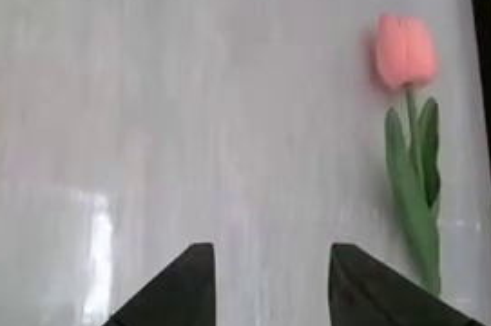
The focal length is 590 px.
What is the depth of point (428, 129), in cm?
34.2
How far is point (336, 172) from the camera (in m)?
0.320
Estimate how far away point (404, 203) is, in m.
0.318
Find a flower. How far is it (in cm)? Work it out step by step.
Pixel: (404, 44)
Opposite edges: (375, 52), (435, 52)
Apparent size = 435 − 375 = 60 px
True size ≈ 3.5 cm
Distance from the camera = focal length × true size ÷ apparent size = 590 × 3.5 ÷ 60 = 34.4 cm
